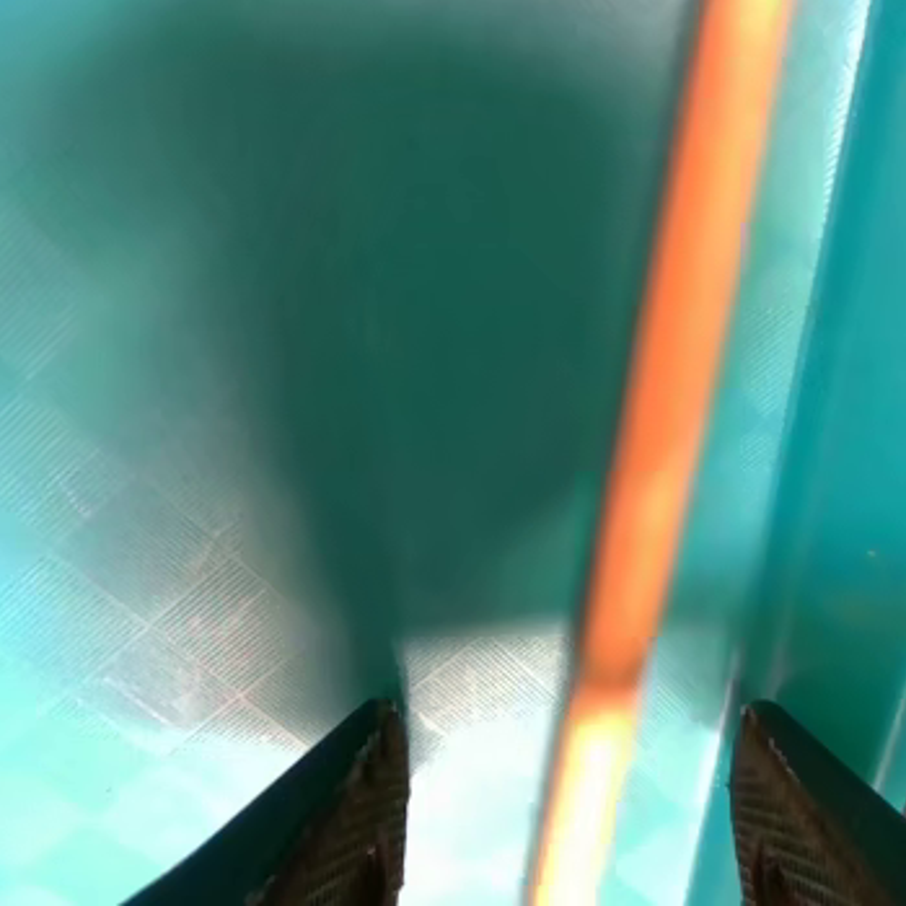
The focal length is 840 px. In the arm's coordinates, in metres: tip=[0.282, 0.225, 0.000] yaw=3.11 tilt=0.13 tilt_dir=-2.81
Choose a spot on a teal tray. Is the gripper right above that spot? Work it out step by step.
Teal tray: pixel (198, 231)
Spot straight below the gripper: (561, 719)
Gap right in the picture ≈ -0.033 m
Gap up in the picture ≈ 0.057 m
Picture right, in the arm's axes = (cos(yaw), sin(yaw)) = (cos(3.11), sin(3.11)) = (-1.000, 0.032)
Picture up, in the arm's axes = (-sin(yaw), cos(yaw)) = (-0.032, -1.000)
Move = gap right * picture right + gap up * picture up = -0.033 * (-1.000, 0.032) + 0.057 * (-0.032, -1.000) = (0.031, -0.058) m
New position = tip + move = (0.282, 0.225) + (0.031, -0.058) = (0.313, 0.167) m
Length of the move = sqrt(0.031^2 + (-0.058)^2) = 0.066 m
Lined up (within 0.02 m)? 0.066 >= 0.02, so no
